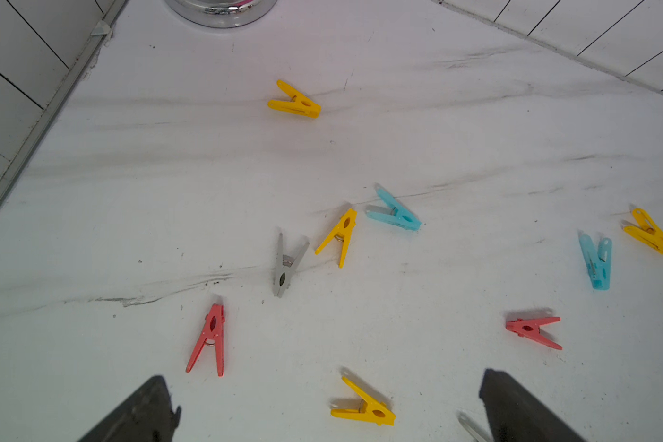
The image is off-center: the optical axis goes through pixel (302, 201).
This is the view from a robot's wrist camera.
Input: Tell me where the yellow clothespin is, measured from the fingertips: x, y, z in cm, camera axes x right, y down, z forward.
Output: (4.5, 11.5, 18.4)
